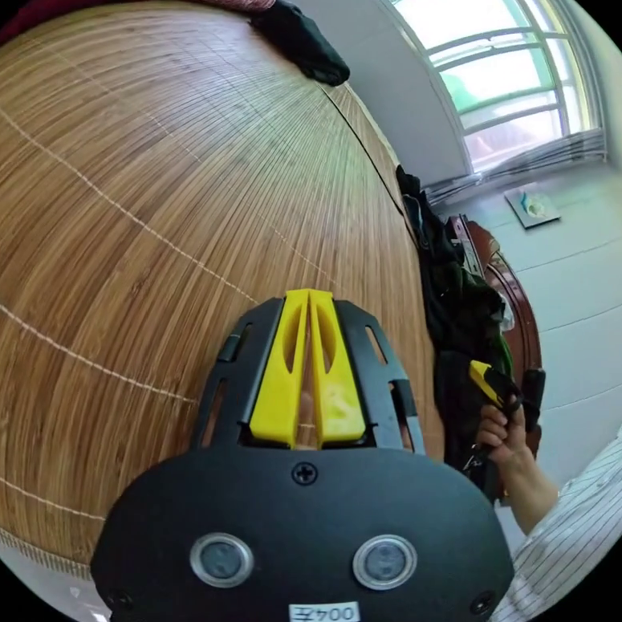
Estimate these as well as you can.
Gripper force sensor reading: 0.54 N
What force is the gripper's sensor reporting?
The gripper's force sensor is reporting 0.54 N.
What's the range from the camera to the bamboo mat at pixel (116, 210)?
~8.2 cm
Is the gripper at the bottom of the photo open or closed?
The gripper is closed, or very nearly so.
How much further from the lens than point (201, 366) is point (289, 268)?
~7.4 cm
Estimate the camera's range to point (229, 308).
~13.0 cm
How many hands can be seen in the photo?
One hand can be seen.
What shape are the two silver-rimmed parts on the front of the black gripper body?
Round, like circles
